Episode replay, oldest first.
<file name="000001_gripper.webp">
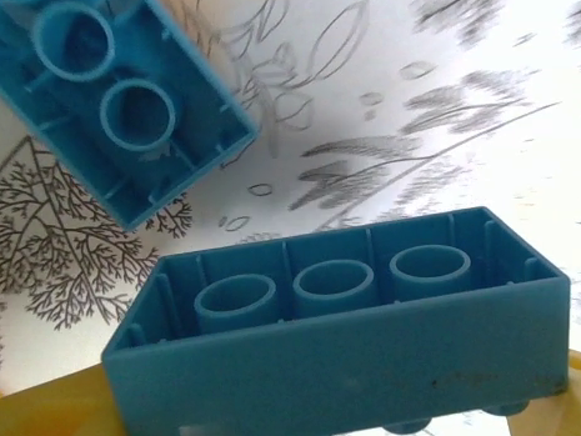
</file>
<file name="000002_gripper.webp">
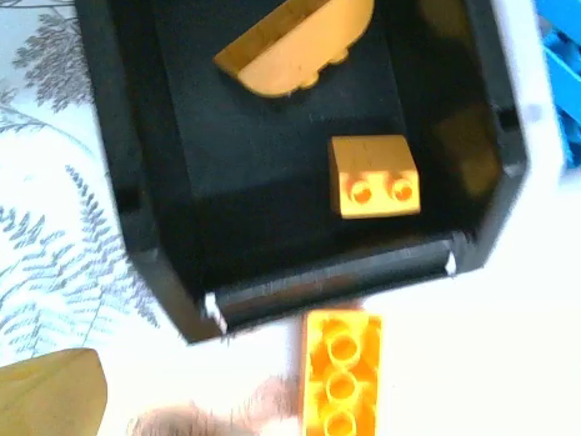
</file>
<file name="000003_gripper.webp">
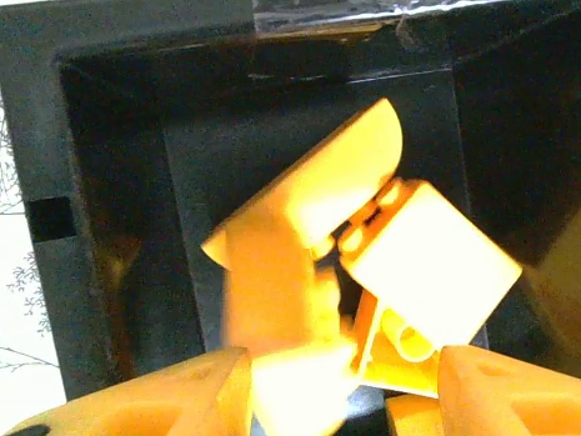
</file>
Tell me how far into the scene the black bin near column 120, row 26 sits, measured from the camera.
83 millimeters
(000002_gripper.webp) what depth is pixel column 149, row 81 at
166 millimeters
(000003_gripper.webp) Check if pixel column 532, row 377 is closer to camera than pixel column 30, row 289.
yep
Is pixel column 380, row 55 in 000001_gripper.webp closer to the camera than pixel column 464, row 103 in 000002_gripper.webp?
yep
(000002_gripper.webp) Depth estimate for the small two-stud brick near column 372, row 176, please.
185 millimeters
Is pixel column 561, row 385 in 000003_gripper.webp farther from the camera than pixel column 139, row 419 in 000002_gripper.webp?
nope
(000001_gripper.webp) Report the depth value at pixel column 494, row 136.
122 millimeters
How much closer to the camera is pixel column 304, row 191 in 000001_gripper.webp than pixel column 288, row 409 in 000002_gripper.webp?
100 millimeters
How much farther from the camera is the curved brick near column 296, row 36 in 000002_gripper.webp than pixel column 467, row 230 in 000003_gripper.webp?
48 millimeters
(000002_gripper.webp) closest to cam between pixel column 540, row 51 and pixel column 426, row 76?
pixel column 540, row 51
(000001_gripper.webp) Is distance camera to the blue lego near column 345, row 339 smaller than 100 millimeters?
yep
